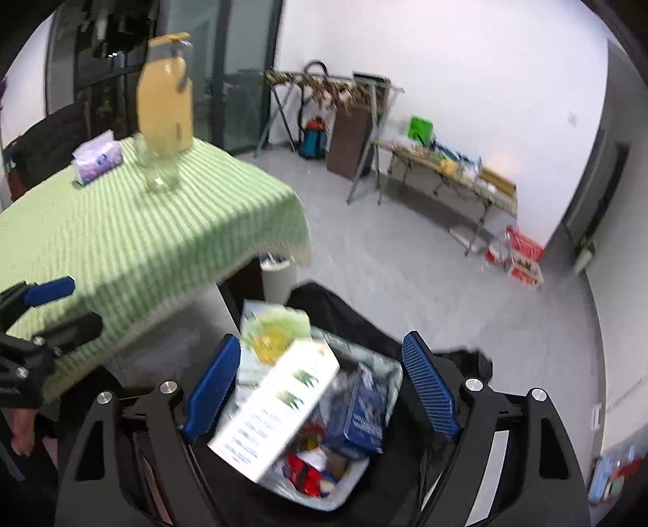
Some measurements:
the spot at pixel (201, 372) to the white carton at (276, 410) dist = 23.3 cm.
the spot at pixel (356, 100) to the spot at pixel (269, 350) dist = 197.1 cm.
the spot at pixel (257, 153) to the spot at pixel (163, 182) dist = 255.8 cm.
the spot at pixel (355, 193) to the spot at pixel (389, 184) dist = 46.3 cm.
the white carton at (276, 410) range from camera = 26.8 cm.
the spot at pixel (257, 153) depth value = 255.5 cm.
